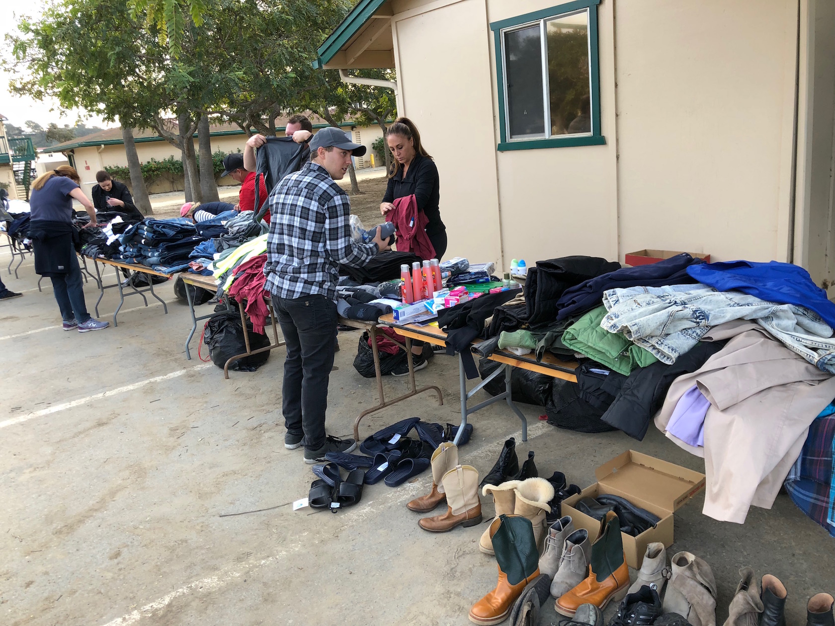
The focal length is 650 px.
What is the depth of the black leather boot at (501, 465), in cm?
345.3
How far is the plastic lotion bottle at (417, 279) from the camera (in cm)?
388.3
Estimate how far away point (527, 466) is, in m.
3.44
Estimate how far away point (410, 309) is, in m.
3.72
